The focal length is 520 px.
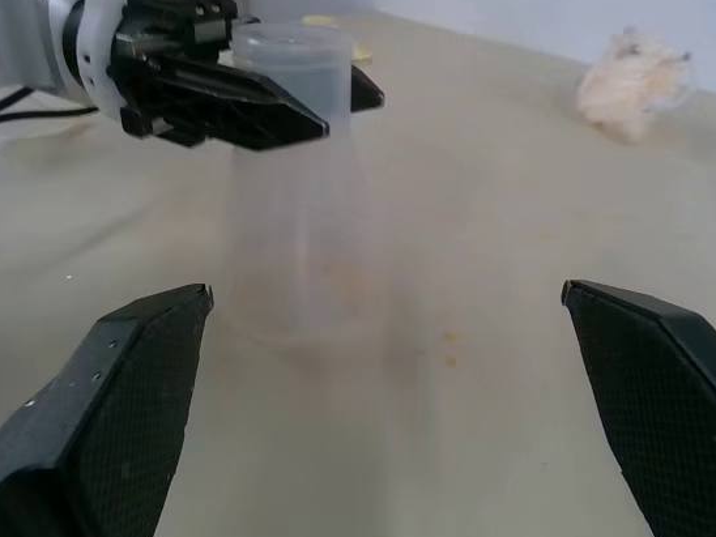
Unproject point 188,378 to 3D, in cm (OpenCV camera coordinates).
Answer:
(-2.9, 1.9, 8.8)

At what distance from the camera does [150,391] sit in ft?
0.240

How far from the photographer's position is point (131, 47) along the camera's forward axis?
0.212m

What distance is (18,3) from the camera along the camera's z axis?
23.5cm

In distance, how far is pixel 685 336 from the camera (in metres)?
0.070

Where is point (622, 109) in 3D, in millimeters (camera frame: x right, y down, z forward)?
(259, -156, 493)

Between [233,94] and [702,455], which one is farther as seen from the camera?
[233,94]

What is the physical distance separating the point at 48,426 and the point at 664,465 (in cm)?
7.8

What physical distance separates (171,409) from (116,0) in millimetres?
207

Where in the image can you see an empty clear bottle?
[297, 200]

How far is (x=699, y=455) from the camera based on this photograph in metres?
0.063

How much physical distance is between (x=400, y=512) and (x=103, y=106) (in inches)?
8.33

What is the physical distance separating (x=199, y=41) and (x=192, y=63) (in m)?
0.027

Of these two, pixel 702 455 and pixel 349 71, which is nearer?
pixel 702 455

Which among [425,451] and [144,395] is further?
[425,451]

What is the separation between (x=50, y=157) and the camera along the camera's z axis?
1.381ft

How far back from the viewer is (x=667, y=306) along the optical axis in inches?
3.06

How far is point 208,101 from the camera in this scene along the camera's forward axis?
204 millimetres
